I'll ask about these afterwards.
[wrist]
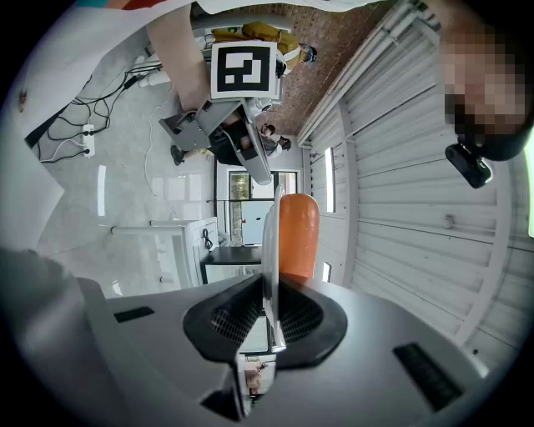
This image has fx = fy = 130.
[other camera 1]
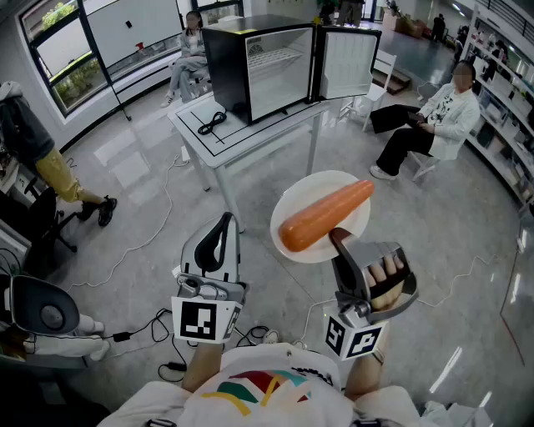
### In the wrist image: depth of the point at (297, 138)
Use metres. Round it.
About 3.7m.

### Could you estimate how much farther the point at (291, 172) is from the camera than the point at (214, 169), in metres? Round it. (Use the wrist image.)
About 0.6m.

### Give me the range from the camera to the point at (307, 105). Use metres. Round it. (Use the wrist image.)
About 2.3m.

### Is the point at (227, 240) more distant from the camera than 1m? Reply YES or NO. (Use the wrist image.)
YES.

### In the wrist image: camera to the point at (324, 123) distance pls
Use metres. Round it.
About 2.6m.

